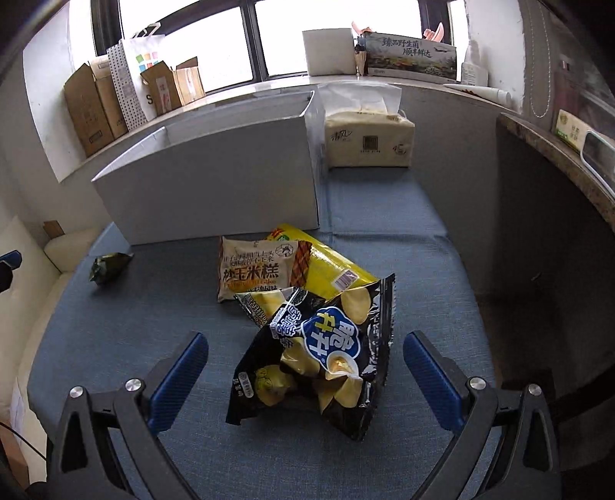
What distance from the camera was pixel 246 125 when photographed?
6.57 inches

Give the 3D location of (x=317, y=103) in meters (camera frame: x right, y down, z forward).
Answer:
(0.020, -0.225, 0.270)

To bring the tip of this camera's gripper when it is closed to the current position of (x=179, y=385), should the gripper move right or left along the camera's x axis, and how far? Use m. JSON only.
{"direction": "left", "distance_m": 0.050}

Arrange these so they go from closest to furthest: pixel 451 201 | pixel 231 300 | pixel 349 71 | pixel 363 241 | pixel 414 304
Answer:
pixel 414 304 → pixel 231 300 → pixel 363 241 → pixel 451 201 → pixel 349 71

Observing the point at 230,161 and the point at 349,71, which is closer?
the point at 230,161

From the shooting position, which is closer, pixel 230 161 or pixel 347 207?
pixel 230 161

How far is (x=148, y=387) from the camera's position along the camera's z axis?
2.48 inches

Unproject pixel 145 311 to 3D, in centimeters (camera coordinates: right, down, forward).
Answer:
(-16.3, 4.6, 20.3)

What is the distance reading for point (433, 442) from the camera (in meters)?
0.103

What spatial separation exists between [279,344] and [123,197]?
0.868 feet

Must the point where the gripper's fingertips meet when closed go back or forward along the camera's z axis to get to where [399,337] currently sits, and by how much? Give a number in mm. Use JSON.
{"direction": "forward", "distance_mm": 30}

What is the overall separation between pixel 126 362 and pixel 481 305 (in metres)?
1.029

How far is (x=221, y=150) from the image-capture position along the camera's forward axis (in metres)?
0.184

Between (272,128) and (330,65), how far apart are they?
2.194 feet

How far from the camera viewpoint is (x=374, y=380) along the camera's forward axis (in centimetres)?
10.6

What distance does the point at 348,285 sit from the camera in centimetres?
18.1

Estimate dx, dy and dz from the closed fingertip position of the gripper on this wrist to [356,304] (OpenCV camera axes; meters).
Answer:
(0.029, -0.015, 0.003)

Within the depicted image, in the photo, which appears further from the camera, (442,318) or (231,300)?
(231,300)

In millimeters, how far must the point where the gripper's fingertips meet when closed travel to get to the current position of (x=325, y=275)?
65

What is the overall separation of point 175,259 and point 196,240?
0.035 m

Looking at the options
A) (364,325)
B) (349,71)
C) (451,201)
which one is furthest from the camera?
(349,71)

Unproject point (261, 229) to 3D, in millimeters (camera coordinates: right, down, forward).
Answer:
(-45, -40, 253)

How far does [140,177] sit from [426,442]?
13.61 inches

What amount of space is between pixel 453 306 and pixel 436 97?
1.366 feet

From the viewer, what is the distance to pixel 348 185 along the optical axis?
0.304m

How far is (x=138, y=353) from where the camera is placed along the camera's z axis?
0.563 feet

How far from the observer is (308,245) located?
0.185m
